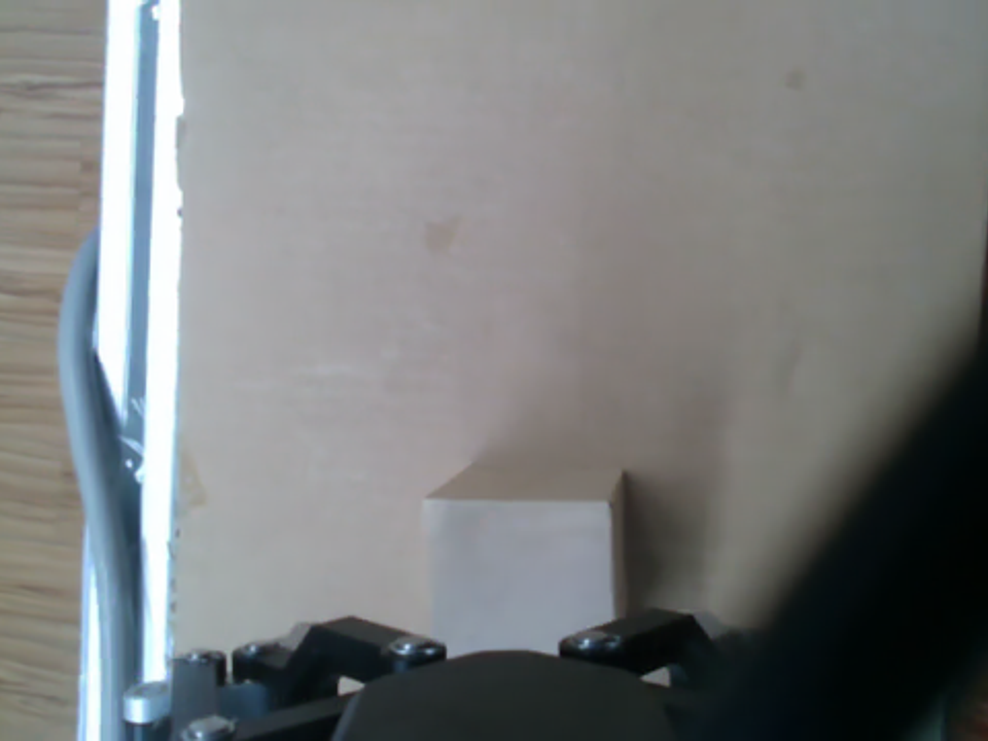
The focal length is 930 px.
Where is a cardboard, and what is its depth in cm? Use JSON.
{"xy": [583, 225], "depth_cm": 33.3}
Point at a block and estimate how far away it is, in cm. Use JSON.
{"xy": [523, 525], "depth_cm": 27.8}
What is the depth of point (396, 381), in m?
0.348
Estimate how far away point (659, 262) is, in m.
0.329
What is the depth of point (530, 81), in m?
0.333
